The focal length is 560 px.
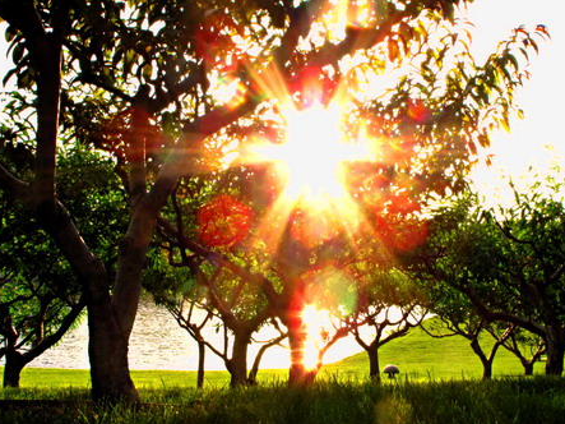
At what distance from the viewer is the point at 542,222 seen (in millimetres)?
12579

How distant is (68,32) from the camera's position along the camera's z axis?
19.0ft

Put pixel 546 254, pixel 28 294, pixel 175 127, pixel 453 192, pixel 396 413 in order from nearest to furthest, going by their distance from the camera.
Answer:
pixel 396 413 → pixel 175 127 → pixel 453 192 → pixel 546 254 → pixel 28 294

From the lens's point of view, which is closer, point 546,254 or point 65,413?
point 65,413

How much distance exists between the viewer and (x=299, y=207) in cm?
940

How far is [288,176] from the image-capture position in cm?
834

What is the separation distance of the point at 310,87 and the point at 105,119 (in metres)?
3.78

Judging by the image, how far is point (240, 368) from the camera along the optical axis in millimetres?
14726

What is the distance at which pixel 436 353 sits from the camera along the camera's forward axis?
5318 cm

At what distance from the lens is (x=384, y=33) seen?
5.15m

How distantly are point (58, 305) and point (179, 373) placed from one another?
564 inches

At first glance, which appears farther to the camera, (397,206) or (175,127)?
(397,206)

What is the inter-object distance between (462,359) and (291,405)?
46.5 m

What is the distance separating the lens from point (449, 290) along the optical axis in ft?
64.7

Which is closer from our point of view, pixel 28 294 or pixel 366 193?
pixel 366 193

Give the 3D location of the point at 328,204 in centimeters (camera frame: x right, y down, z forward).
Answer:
(75, -11, 897)

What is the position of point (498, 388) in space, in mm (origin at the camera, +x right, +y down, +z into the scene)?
(2111, 1728, 5261)

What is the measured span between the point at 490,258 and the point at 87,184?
8.64 metres

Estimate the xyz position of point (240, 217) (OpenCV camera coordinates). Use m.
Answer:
(-0.87, 0.13, 11.87)

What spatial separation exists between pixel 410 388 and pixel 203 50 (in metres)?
3.53

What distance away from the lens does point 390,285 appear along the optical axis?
2044cm

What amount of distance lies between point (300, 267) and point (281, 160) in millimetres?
2779

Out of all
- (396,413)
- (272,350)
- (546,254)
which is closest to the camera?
(396,413)
